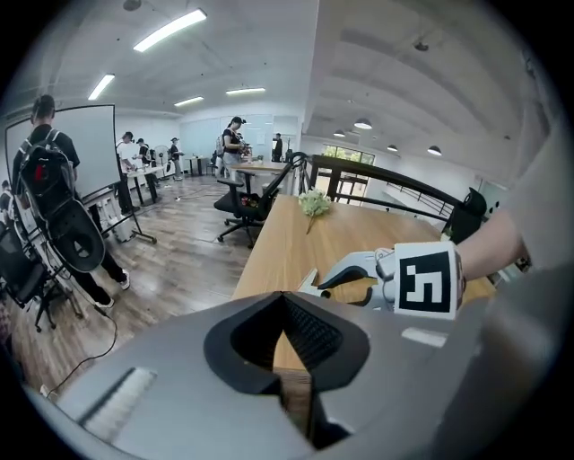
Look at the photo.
For the spot at pixel x=247, y=132 and the spot at pixel x=239, y=137, which is farther from the camera?
The spot at pixel x=247, y=132
If you measured straight from the spot at pixel x=247, y=132 to the spot at pixel x=297, y=117 with a ruler, what would you get?
About 6.7 feet
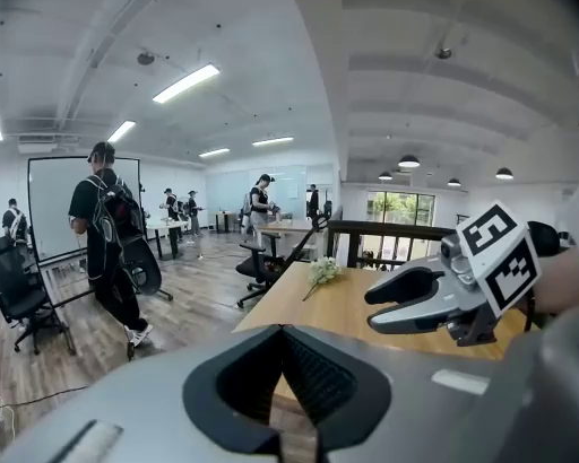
For the spot at pixel x=435, y=258 and the spot at pixel x=439, y=295, which is farther from the camera?
The spot at pixel x=435, y=258
If you measured straight from the spot at pixel x=197, y=137 to the spot at pixel x=199, y=104 with a ruler, what would you get?
About 6.7 feet
